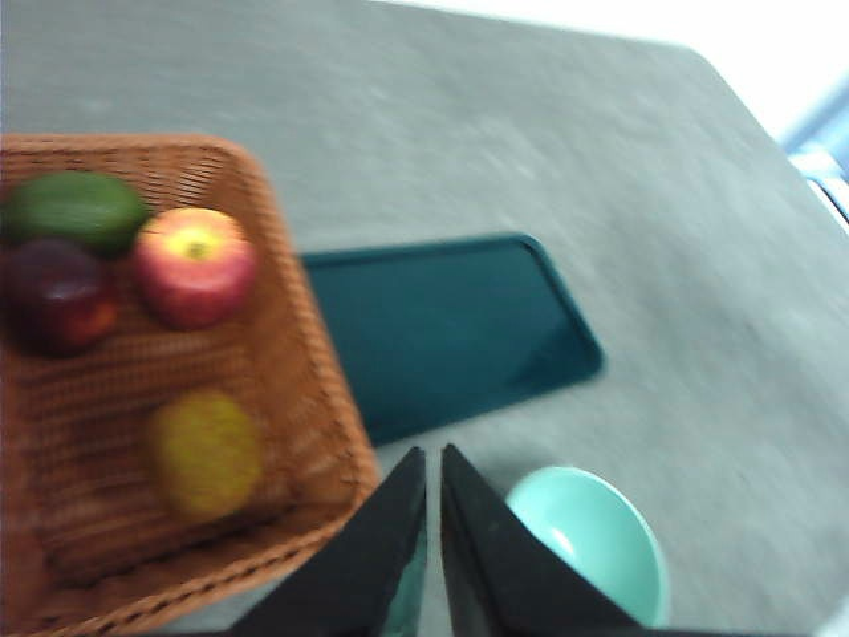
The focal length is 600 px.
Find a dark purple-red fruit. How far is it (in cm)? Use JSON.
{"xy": [56, 295], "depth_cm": 32.0}
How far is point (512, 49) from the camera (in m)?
0.796
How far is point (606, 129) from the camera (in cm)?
78.3
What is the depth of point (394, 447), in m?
0.424
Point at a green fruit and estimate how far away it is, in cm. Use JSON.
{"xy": [72, 210], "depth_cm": 35.0}
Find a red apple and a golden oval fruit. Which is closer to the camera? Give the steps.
Red apple: pixel (194, 264), depth ≈ 35.1 cm
Golden oval fruit: pixel (207, 451), depth ≈ 31.8 cm
Depths: 31.8 < 35.1
Closer to the camera: golden oval fruit
